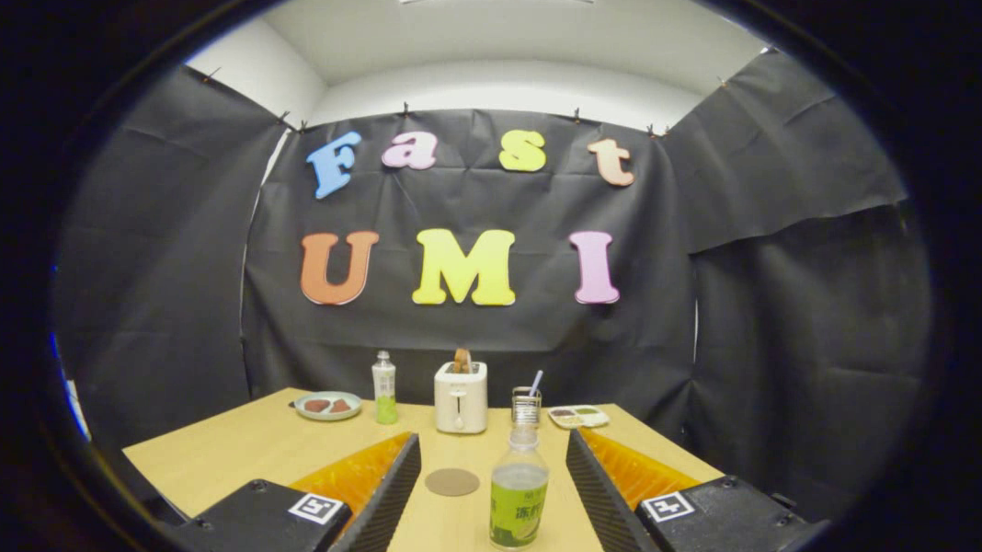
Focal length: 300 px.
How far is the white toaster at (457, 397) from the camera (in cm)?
69.2
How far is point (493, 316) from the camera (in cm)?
96.0
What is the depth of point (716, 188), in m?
0.744
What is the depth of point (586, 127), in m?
1.040
